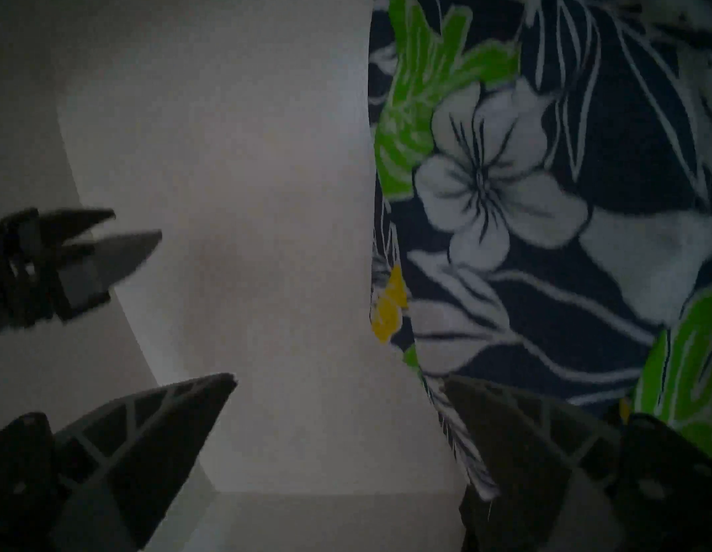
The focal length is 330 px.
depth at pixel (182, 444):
8 cm
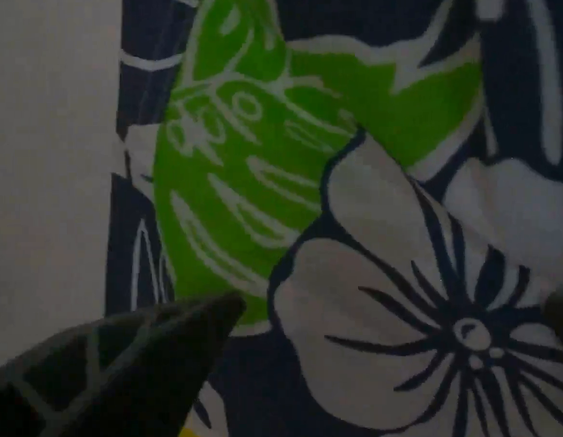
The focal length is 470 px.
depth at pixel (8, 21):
30 cm
